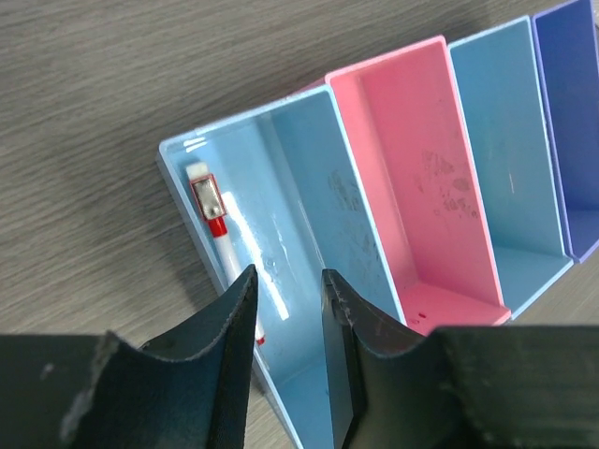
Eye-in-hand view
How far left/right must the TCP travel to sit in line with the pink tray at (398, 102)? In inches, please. 2.5 to the right
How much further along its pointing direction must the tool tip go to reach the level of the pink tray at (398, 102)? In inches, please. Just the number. 4.7
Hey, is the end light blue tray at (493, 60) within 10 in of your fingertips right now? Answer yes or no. Yes
